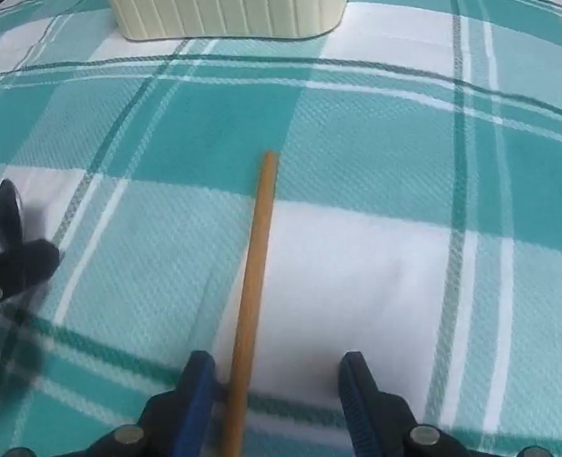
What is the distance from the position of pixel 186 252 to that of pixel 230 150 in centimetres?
5.3

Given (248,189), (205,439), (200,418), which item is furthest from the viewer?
(248,189)

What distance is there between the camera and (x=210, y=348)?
130 mm

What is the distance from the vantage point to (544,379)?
109 millimetres

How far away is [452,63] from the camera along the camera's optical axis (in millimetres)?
194

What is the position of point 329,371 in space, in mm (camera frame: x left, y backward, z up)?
(-16, -122, -47)

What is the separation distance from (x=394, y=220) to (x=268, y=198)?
51 mm

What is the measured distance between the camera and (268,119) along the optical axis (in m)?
0.18

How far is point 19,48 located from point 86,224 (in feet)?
0.87

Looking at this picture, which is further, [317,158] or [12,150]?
[12,150]

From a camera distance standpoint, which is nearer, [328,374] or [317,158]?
[328,374]

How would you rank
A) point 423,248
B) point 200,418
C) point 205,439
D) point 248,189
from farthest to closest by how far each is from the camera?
1. point 248,189
2. point 423,248
3. point 205,439
4. point 200,418

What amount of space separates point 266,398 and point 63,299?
0.10m

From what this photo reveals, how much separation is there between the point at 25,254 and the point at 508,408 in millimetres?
195

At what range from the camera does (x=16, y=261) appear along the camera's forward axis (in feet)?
0.42

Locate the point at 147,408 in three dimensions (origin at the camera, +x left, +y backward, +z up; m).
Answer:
(0.034, -0.086, -0.045)

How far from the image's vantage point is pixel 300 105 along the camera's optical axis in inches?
7.24

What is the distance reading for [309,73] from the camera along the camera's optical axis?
19.7 cm

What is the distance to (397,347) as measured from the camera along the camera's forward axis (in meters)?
0.12

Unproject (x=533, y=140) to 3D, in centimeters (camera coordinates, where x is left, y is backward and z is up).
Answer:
(-12.7, -16.2, 4.7)

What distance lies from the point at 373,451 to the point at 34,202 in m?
0.19

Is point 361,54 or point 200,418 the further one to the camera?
point 361,54

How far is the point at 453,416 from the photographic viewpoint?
0.11 meters
